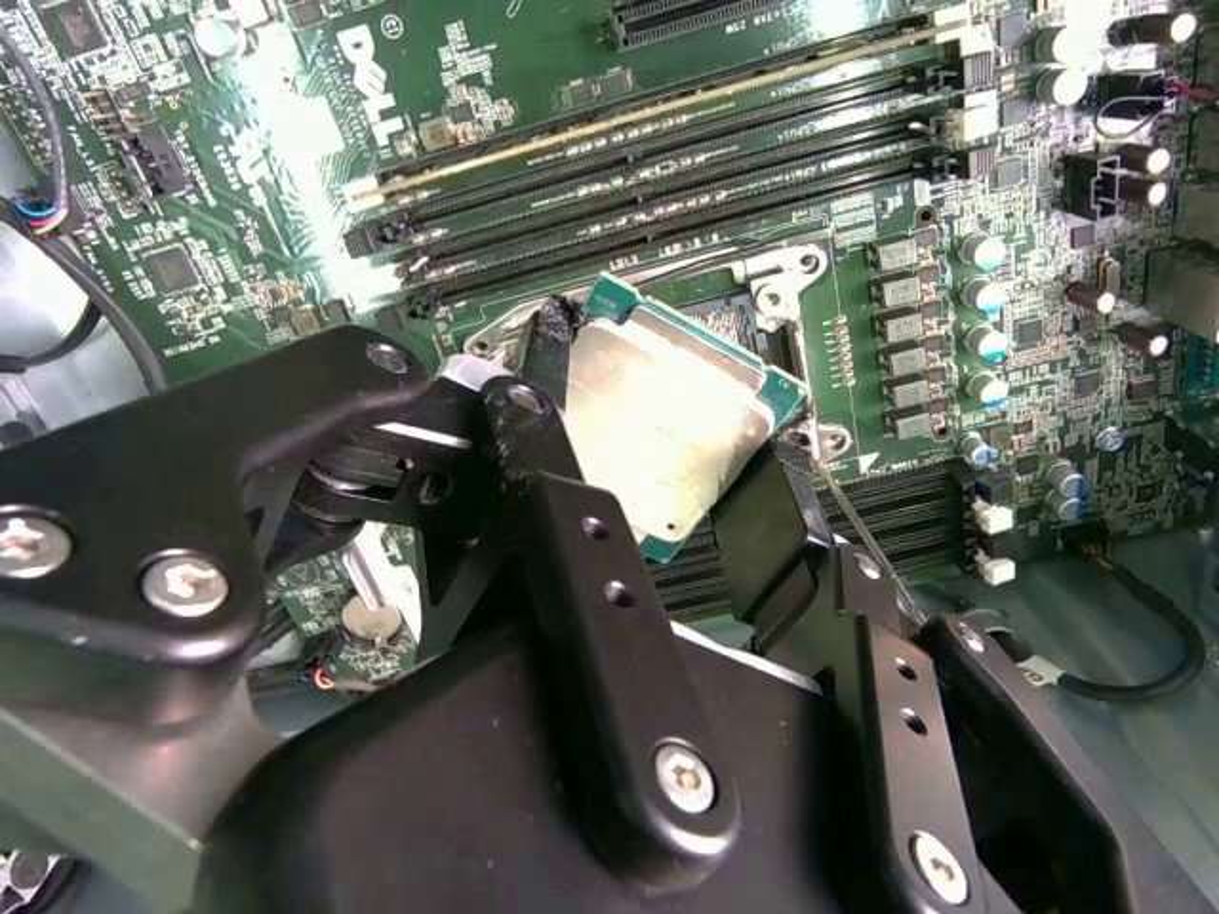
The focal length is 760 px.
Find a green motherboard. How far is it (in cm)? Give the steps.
Position in the image: (294, 170)
Edges: (113, 291), (1143, 291)
Apparent size = 1143 - 113 = 1030 px
Physical size ≈ 28.6 cm
Distance = focal length · physical size / apparent size = 760 · 28.6 / 1030 = 21.1 cm
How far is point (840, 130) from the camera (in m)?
0.19
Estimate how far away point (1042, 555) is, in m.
0.25
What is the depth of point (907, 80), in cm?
18.0
